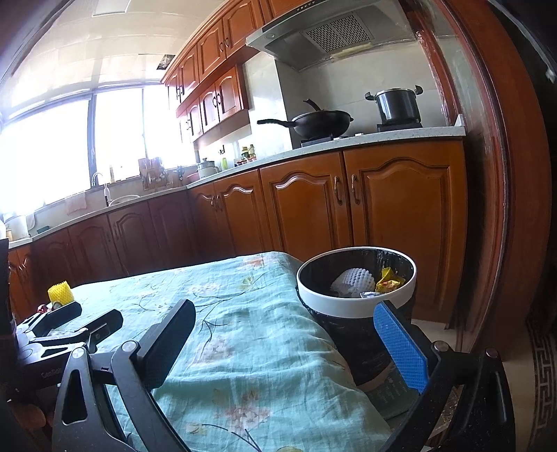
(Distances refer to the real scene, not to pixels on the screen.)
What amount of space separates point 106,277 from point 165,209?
0.748 meters

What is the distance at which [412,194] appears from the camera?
0.637 metres

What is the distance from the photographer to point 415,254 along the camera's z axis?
0.696 metres

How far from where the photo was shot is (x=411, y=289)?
262 mm

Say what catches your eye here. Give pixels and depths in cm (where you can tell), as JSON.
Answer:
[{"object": "yellow foam net", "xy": [61, 293]}, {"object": "bin", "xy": [355, 302], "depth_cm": 25.2}, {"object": "white foam net", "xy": [353, 281]}, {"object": "yellow wrapper", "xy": [390, 279], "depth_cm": 34.6}]

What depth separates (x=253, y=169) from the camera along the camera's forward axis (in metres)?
1.085

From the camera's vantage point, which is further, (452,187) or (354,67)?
(354,67)

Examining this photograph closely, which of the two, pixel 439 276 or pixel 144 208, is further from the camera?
pixel 144 208

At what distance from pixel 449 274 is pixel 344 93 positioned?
1.207 meters

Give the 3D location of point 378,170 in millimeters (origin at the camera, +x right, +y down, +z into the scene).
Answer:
(349, -245, 690)

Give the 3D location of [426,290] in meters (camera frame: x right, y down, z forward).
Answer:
(0.579, 0.211, 0.697)

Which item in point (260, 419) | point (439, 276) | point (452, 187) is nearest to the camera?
point (260, 419)

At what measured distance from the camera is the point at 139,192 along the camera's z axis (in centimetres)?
169.3

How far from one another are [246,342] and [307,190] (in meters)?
0.766

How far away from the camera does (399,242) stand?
0.727 m

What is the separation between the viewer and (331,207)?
34.08 inches

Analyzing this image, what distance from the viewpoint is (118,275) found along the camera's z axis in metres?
1.284

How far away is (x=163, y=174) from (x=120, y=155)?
583mm
